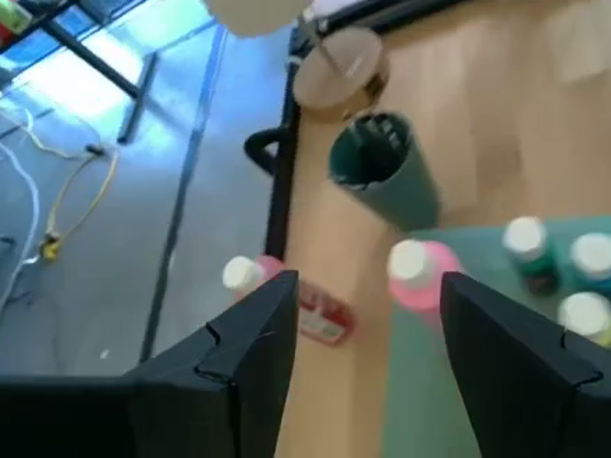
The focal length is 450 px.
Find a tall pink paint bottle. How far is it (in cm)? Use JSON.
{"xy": [324, 312], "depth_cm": 42.6}
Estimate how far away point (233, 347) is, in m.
0.068
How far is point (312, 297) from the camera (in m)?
0.409
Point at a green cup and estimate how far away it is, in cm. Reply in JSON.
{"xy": [376, 163], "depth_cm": 45.4}
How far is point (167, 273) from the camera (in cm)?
200.2
